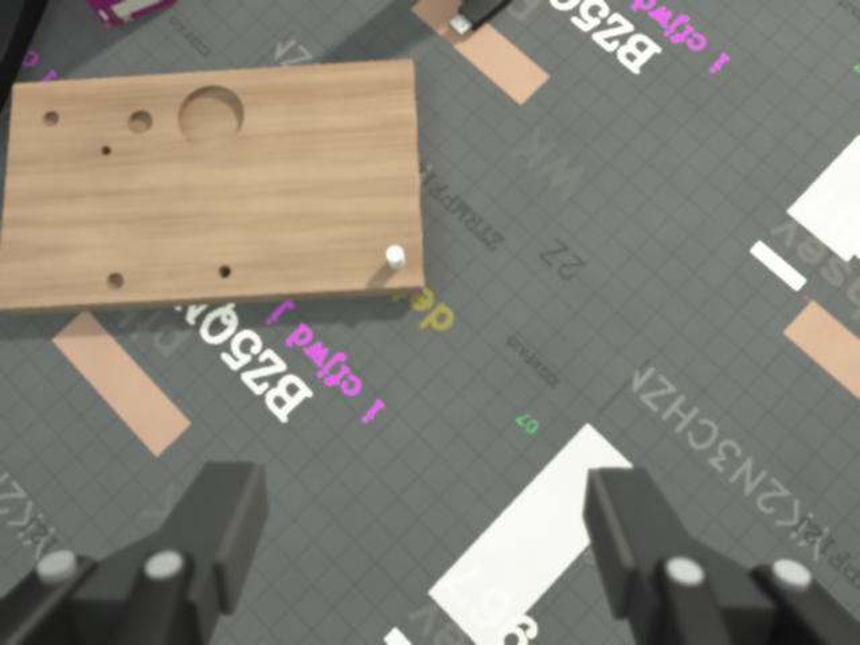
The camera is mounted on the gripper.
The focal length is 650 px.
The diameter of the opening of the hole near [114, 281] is 0.7 centimeters.
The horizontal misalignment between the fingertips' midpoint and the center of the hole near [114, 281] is 15.1 centimeters.
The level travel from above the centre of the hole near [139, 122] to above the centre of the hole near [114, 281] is 7.0 centimeters.
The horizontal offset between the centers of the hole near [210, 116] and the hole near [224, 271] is 6.9 centimeters.
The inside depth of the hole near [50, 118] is 0.3 centimeters.
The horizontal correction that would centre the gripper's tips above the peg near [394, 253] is 8.3 centimeters.
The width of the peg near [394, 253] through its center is 0.6 centimeters.
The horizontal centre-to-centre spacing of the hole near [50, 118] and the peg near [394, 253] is 16.3 centimeters.
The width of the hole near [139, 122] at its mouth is 1.1 centimeters.
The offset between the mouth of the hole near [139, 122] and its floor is 0.3 centimeters.
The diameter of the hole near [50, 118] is 0.7 centimeters.
